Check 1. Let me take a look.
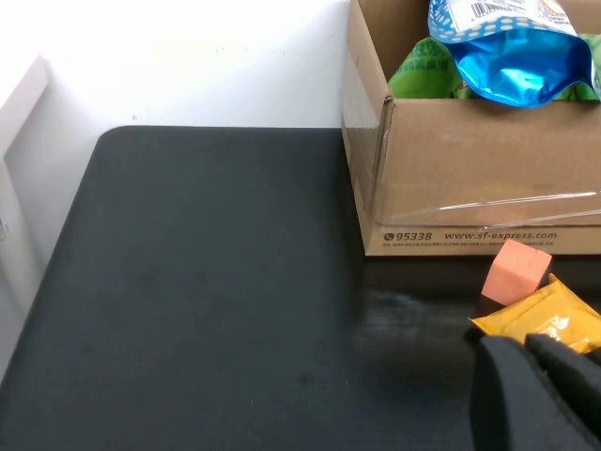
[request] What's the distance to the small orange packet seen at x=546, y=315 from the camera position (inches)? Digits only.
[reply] 16.1
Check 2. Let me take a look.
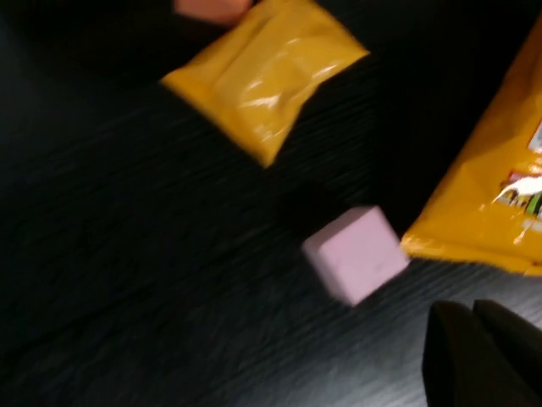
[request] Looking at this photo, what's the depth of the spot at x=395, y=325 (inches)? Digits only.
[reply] 11.7
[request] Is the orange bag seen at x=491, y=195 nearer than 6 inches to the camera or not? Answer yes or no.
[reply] No
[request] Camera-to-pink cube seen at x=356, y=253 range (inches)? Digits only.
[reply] 10.2
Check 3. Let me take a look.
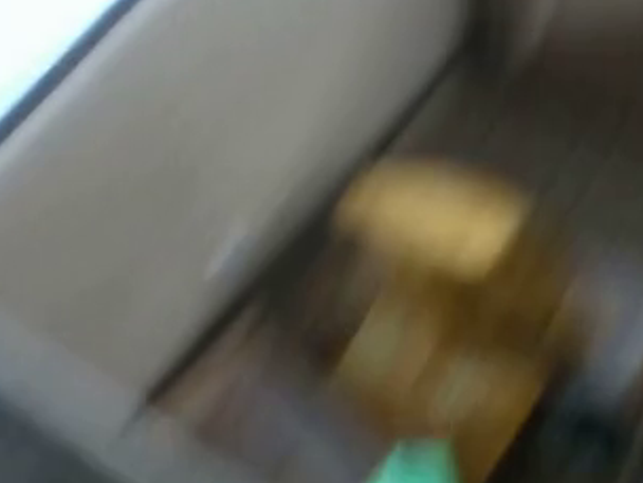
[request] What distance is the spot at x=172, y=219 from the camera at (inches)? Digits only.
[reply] 20.0
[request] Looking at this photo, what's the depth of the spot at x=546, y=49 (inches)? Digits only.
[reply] 25.9
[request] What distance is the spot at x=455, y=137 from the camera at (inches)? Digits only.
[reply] 25.4
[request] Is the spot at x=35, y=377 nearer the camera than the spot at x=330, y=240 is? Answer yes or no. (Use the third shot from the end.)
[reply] Yes
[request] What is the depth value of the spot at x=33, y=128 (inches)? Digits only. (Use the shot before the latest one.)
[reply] 10.6
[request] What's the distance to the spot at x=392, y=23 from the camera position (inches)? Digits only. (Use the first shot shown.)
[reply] 21.9
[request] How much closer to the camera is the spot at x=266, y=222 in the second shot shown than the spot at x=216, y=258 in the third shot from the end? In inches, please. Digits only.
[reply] 7.8
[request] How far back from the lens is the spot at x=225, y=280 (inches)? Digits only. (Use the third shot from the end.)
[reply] 18.4
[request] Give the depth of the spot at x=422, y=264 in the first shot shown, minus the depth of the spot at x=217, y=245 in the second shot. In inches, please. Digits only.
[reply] 8.1
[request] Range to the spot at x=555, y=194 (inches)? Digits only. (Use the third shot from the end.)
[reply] 17.5
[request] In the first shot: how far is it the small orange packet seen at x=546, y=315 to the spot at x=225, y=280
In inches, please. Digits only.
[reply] 9.6
